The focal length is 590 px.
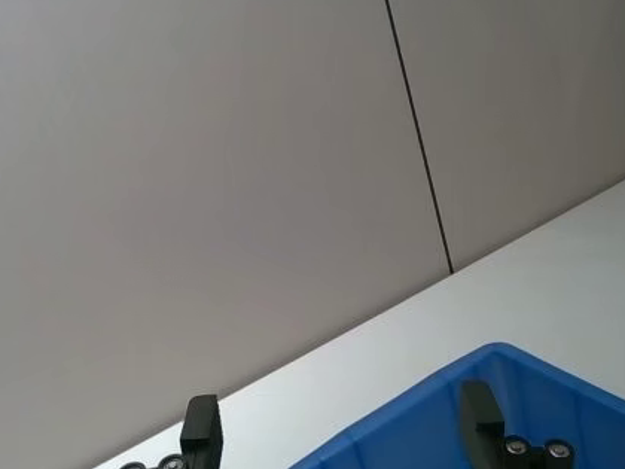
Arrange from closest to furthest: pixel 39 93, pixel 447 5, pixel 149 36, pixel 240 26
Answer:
pixel 39 93 → pixel 149 36 → pixel 240 26 → pixel 447 5

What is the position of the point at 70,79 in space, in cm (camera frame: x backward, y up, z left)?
(-44.8, 12.0, 18.8)

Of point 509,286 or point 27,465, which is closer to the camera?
point 27,465

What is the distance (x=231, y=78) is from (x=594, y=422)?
37.5cm

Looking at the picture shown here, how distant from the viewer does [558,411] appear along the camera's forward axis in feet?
1.174

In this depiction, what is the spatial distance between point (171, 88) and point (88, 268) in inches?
6.42

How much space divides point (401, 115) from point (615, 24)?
1.057 ft

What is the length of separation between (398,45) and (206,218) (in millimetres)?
256

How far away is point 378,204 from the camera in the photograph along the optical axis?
0.602 metres

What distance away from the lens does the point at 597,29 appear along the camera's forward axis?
68.6cm

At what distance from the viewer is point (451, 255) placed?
0.661m

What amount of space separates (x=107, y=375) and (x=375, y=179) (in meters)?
0.310

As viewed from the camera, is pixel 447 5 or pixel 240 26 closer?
pixel 240 26

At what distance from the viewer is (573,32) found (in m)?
0.671

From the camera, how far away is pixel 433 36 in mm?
593

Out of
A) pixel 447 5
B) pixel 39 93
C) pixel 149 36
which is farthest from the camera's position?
pixel 447 5

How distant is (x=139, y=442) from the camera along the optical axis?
1.719 feet

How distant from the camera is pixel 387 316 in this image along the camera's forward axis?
1.973 feet

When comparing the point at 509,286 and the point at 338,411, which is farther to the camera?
the point at 509,286

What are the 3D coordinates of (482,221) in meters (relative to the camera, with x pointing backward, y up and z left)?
(-0.671, 0.016, -0.194)

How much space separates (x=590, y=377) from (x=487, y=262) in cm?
21.4

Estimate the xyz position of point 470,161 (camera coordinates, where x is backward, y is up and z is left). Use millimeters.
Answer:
(-645, 81, -175)

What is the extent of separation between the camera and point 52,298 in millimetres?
466
